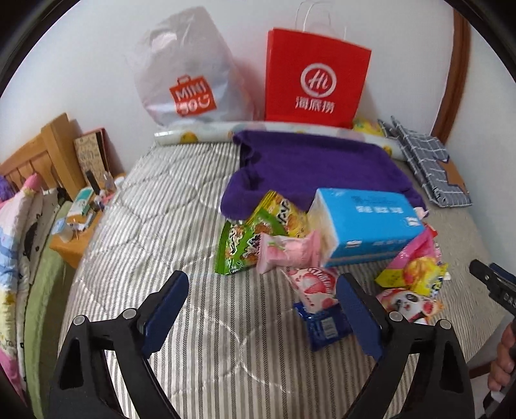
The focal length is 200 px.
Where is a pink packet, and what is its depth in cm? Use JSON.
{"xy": [290, 251], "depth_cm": 20.2}
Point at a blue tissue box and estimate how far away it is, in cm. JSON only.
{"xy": [367, 222], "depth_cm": 20.1}
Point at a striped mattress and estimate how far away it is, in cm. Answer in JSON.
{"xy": [167, 225], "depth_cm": 25.7}
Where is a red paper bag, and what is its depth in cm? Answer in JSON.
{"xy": [316, 74], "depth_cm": 34.5}
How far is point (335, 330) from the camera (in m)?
0.163
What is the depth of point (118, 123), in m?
0.492
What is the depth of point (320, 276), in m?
0.187
